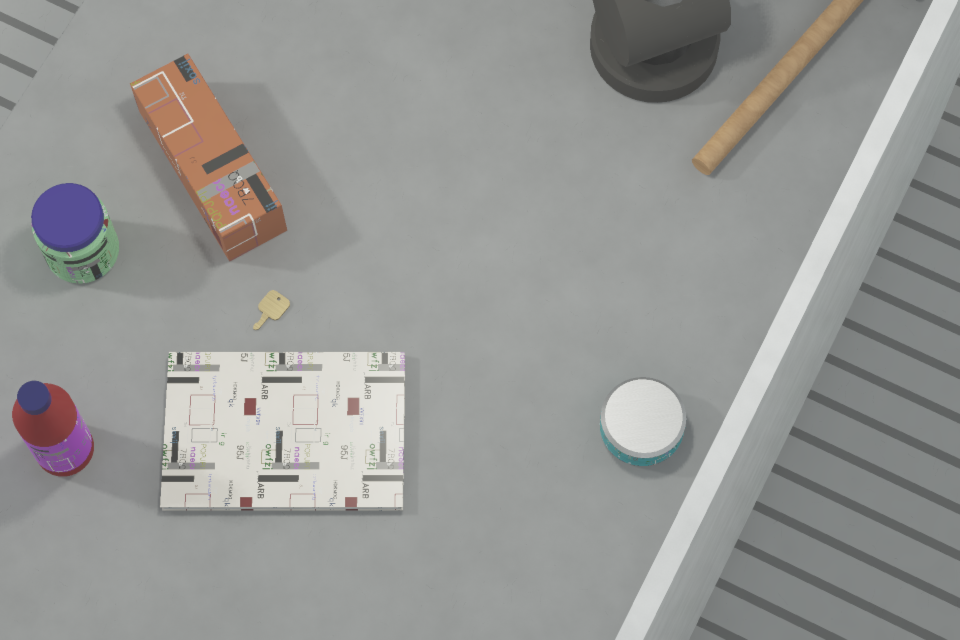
(1) Is the gap between the camera and the key at (272,307) smaller than 1.1 meters? Return a boolean.
Solution: false
(2) Distance of the can at (642,421) relative to the key at (272,307) (m)?
Solution: 0.40 meters
(3) Check whether the distance from the camera to the bottle at (52,428) exceeds 0.9 meters. Return a boolean.
Solution: true
(4) what depth is the can at (642,421) at
(in m)
Solution: 2.19 meters
(5) Would you say point (244,363) lies more than 5 meters from where the camera is? Return a boolean.
Solution: false
